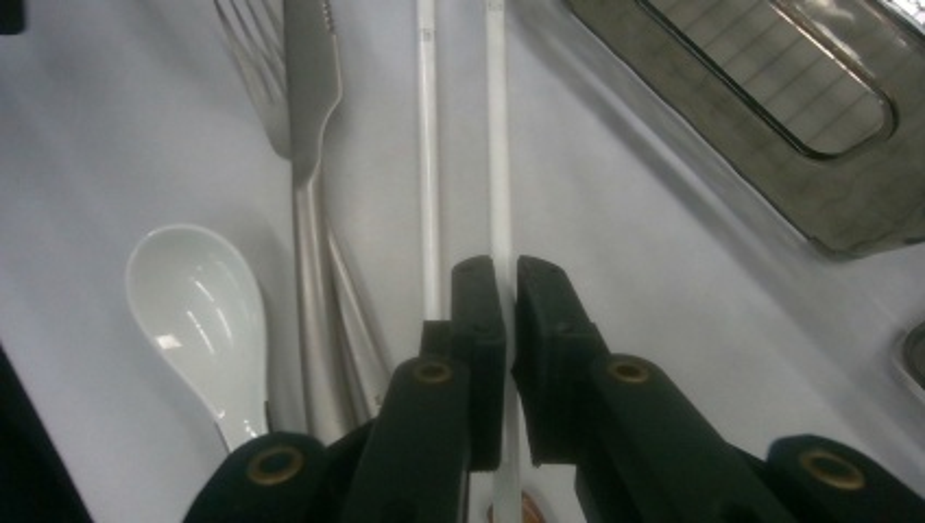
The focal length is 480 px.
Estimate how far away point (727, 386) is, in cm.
15.8
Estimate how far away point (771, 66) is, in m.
0.129
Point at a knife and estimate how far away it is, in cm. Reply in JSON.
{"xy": [313, 66], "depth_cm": 17.2}
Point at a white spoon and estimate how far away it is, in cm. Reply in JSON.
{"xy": [190, 284], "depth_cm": 16.2}
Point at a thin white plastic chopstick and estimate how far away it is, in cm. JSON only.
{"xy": [426, 125], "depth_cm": 18.3}
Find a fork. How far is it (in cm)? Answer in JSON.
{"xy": [260, 27], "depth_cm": 19.7}
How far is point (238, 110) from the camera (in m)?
0.190
